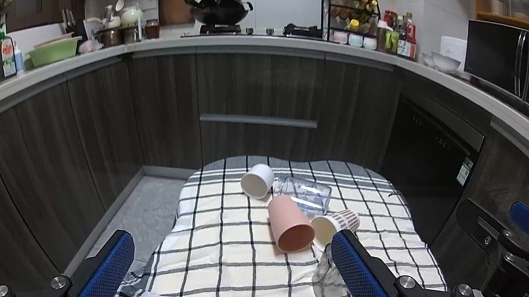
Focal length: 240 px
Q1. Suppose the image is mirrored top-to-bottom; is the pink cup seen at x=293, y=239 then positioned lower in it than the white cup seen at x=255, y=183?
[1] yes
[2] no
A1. [2]

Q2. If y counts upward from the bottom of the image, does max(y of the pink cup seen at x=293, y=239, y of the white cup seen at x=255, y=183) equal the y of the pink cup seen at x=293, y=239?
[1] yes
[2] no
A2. [2]

